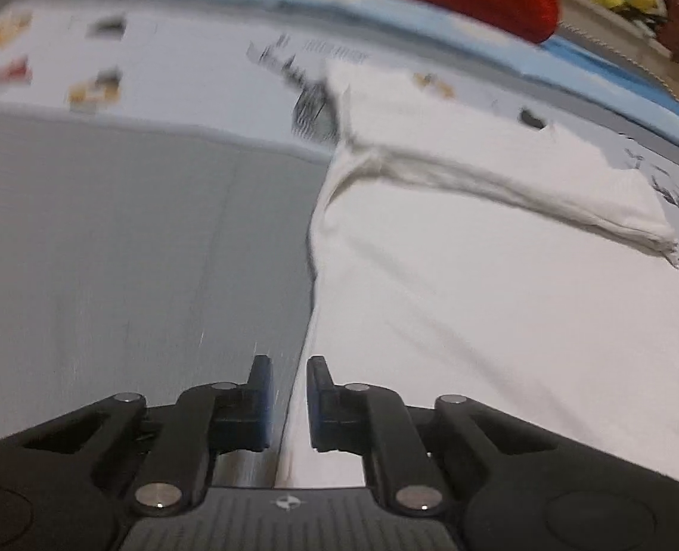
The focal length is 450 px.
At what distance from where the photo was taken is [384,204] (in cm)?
37.4

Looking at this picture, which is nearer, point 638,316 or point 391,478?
point 391,478

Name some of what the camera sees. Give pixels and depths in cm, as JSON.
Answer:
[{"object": "grey bedsheet", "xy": [64, 242], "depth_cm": 27.1}, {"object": "small white garment", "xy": [500, 290], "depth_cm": 34.3}]

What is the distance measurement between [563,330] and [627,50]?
1.595 meters

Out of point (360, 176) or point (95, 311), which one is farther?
point (360, 176)

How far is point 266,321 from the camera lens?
27.8 centimetres

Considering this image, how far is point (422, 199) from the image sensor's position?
0.391 m

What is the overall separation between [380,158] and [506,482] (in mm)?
381

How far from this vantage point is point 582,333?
1.110 feet

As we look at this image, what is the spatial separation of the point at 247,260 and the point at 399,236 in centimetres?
12.4

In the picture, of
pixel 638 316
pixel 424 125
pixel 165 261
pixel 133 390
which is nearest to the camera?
pixel 133 390

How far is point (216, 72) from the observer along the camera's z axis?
0.455 meters

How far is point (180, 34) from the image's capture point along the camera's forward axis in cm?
50.4

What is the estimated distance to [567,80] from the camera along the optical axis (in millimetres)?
762

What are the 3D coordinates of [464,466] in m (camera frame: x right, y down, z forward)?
(0.025, 0.037, 0.078)

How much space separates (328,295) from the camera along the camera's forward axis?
299mm

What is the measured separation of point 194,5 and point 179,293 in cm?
55.3

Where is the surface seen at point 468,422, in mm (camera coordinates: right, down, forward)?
(28, 32, 89)
